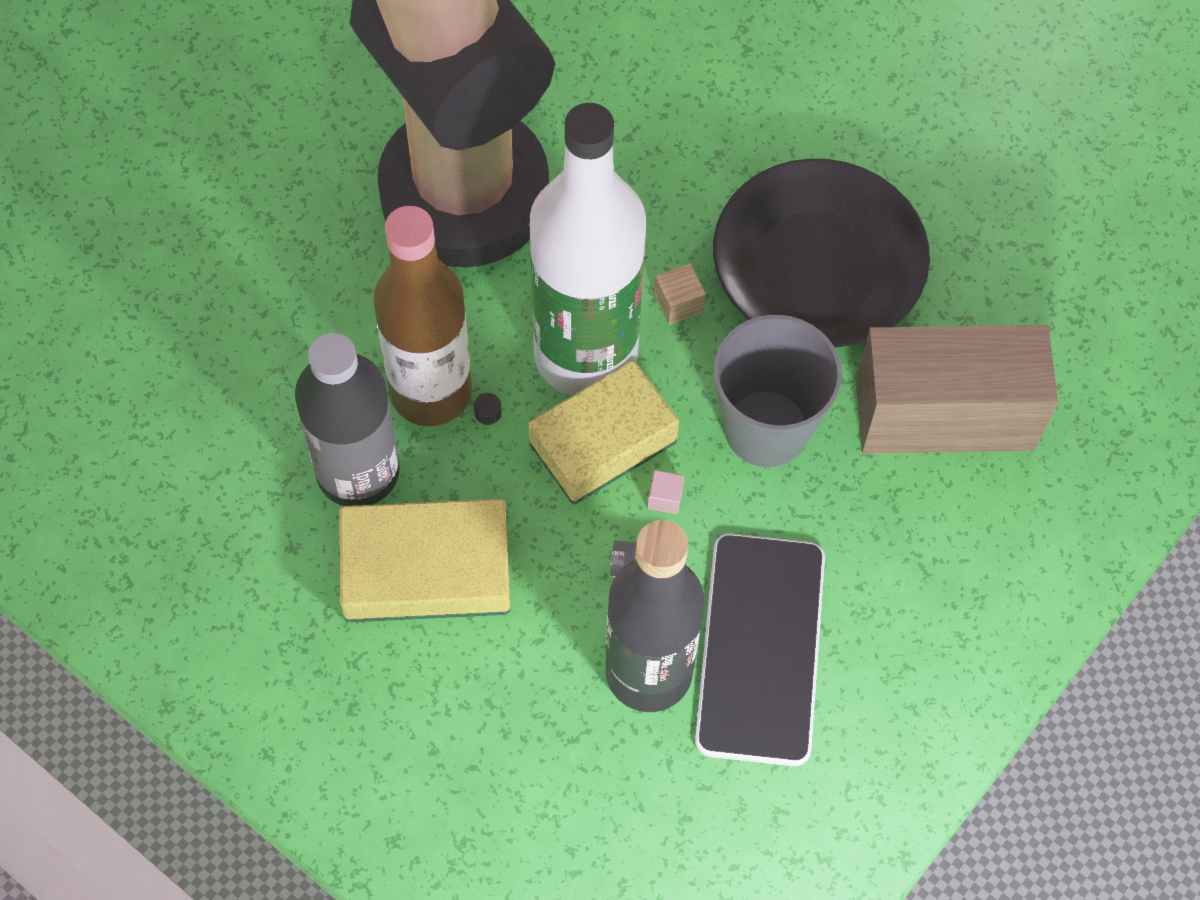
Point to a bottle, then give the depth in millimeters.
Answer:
(422, 324), 1410 millimeters

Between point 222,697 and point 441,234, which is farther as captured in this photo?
point 441,234

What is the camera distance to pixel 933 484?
1.530 m

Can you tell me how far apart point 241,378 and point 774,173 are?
0.424m

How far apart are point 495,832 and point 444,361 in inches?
12.49

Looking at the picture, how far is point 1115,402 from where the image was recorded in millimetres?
1559

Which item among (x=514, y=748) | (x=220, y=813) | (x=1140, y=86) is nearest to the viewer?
(x=514, y=748)

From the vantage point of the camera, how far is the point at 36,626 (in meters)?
1.477

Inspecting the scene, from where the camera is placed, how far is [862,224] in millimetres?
1612

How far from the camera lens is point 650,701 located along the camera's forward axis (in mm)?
1436

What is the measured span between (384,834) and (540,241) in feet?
1.324

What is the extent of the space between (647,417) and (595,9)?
0.377 meters

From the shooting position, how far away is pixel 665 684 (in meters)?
1.406

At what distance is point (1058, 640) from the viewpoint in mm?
1483

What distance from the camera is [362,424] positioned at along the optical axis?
4.605ft

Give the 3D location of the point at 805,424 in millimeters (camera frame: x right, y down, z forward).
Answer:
(138, -17, 1447)

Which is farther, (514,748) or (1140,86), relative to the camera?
(1140,86)

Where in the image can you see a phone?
(761, 650)

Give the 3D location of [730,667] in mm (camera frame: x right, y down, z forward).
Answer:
(89, 148, 1463)
